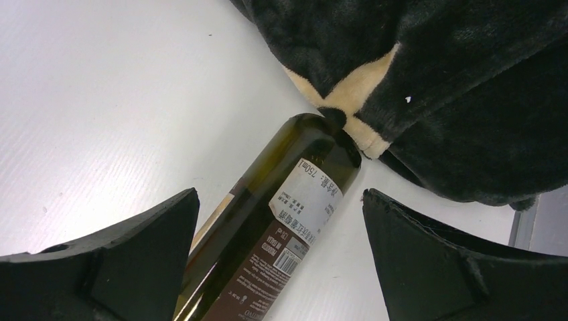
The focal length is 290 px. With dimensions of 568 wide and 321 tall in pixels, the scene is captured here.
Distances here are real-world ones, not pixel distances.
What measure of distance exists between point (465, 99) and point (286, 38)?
0.411 feet

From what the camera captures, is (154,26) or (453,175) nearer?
(453,175)

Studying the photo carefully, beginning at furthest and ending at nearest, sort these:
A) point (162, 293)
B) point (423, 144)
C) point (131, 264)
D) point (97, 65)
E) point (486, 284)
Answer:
point (97, 65) > point (423, 144) > point (162, 293) > point (131, 264) > point (486, 284)

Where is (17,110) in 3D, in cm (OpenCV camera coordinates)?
(-22.6, -4.4, 24.5)

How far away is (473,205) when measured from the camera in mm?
294

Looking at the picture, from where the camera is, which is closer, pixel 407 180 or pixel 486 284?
pixel 486 284

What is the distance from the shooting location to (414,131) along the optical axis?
0.212 meters

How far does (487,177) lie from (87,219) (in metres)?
0.309

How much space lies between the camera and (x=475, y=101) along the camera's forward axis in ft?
0.561

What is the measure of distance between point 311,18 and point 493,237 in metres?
0.279

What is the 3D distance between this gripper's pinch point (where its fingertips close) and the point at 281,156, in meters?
0.062

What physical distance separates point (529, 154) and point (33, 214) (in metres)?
0.360

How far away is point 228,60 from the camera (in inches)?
11.19

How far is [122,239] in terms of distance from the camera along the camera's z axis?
82 mm

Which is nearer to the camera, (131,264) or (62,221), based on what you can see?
(131,264)

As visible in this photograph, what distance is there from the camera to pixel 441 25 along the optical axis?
0.150 m

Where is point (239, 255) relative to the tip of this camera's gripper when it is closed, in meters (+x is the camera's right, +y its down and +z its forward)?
(-0.026, 0.044, 0.036)

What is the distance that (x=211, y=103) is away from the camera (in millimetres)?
274

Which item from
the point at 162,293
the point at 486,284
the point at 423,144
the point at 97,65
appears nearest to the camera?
the point at 486,284

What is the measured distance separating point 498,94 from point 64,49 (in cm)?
34.1

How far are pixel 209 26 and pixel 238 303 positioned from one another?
0.253 m

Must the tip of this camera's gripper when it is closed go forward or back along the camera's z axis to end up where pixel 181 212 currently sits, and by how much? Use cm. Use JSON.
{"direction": "back", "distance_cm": 2.7}

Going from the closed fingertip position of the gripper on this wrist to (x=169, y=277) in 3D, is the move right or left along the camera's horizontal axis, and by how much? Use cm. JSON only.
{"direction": "left", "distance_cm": 4.2}

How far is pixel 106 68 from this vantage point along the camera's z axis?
26.4 centimetres

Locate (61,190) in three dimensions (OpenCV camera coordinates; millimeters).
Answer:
(-184, 24, 238)

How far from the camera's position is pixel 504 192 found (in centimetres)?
20.1

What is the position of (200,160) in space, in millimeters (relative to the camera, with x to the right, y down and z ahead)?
(-74, -1, 262)
